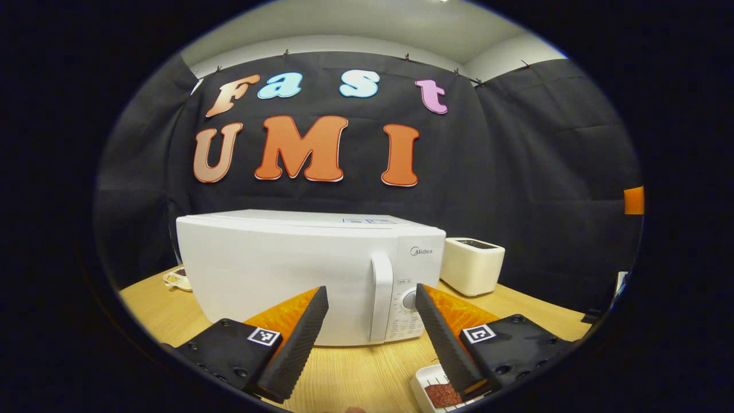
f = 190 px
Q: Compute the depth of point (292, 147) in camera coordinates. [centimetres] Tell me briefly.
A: Roughly 67.7 cm.
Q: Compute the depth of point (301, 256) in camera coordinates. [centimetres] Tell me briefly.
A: Roughly 18.7 cm.
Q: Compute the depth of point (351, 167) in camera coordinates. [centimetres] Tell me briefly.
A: Roughly 73.7 cm.
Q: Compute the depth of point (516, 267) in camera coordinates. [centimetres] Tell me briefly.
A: Roughly 57.4 cm.
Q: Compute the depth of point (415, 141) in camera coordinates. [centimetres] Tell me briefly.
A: Roughly 79.4 cm.
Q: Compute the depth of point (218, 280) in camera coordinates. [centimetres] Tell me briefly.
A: Roughly 17.3 cm.
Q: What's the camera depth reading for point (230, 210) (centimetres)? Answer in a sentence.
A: Its depth is about 64.3 cm.
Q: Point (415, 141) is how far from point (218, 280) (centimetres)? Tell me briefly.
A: 89.9 cm or so.
